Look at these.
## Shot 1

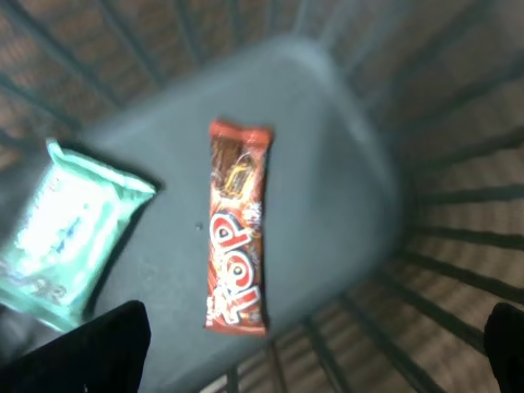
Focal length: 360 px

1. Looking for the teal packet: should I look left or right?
Left.
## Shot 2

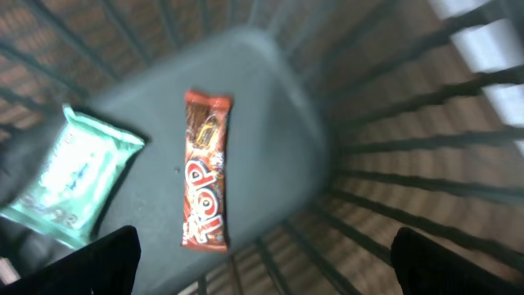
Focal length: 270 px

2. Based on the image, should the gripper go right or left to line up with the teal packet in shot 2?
Left.
